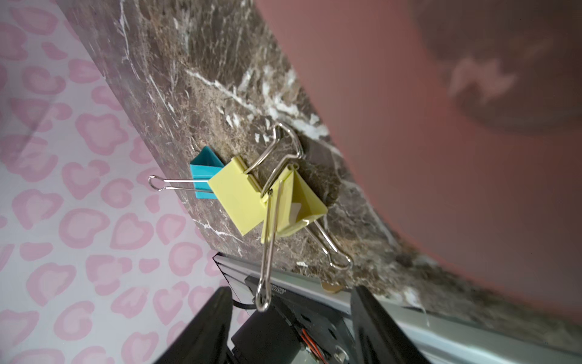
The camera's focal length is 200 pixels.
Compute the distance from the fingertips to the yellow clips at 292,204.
Roughly 0.042 metres.
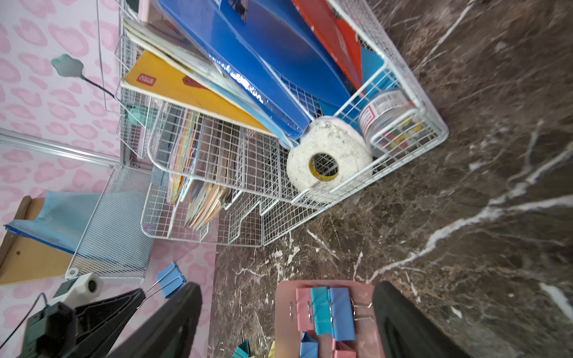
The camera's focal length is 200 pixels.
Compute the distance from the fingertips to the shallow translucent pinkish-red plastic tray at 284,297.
Roughly 0.261 metres.
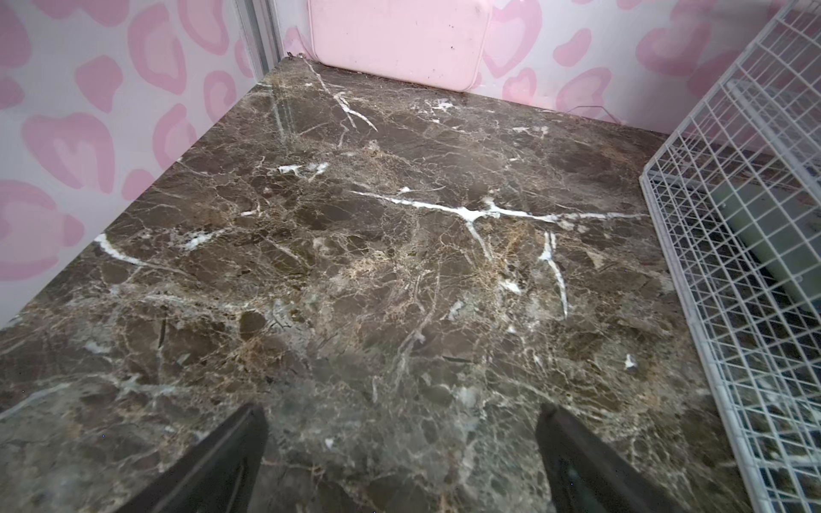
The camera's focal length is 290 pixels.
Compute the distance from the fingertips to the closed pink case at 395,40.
Roughly 0.372 metres.
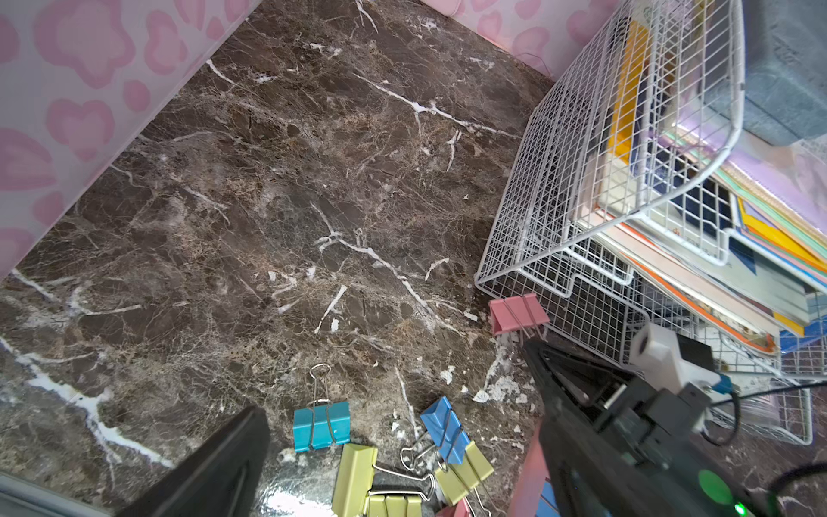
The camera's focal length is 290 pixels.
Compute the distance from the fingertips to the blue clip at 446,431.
Roughly 0.221 metres.
